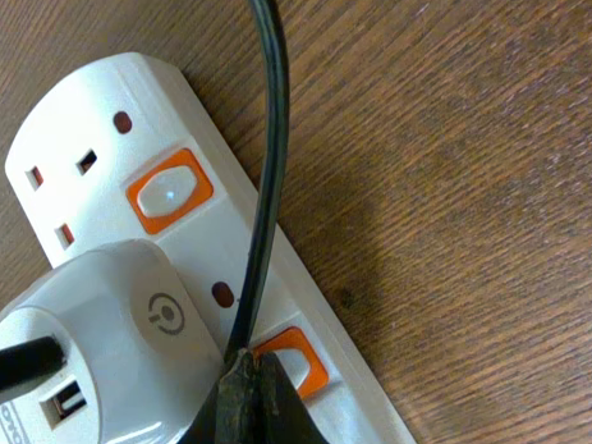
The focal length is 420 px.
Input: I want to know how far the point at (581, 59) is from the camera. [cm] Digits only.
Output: 10
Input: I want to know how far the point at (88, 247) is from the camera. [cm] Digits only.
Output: 12
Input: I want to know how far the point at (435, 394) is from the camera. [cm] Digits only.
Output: 11
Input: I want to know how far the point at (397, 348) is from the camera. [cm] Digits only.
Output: 12
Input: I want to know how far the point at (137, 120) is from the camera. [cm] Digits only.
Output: 11
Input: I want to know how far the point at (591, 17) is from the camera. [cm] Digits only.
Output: 9
